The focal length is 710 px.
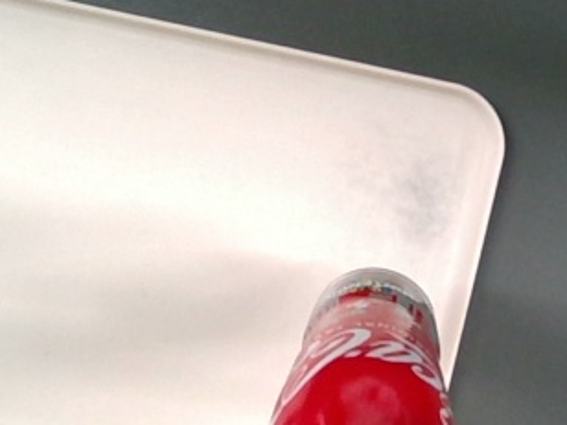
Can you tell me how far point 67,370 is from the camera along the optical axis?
1.480 ft

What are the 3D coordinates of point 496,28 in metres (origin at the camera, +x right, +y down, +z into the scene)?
(0.118, -0.103, 0.393)

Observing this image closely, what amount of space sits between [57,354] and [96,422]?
0.159 ft

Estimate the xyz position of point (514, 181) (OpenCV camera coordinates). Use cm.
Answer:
(13.3, -1.8, 39.9)

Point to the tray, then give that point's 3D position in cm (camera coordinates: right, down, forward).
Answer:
(65,208), at (-12.7, -0.1, 44.1)

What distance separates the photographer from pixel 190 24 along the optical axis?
0.419 meters

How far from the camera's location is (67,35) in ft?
1.414

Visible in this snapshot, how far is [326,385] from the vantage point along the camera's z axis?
6.88 inches

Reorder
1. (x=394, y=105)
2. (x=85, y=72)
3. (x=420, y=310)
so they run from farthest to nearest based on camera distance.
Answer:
(x=85, y=72)
(x=394, y=105)
(x=420, y=310)

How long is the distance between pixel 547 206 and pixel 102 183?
26.0 cm

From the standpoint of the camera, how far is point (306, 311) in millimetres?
425

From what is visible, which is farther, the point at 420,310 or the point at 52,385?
the point at 52,385

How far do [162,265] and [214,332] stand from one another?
50 mm

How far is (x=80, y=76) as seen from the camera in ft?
1.418

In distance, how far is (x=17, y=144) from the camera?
1.450ft

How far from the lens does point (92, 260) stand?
0.442 metres

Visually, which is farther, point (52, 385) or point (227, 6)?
point (52, 385)

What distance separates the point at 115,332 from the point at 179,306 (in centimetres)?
4.3
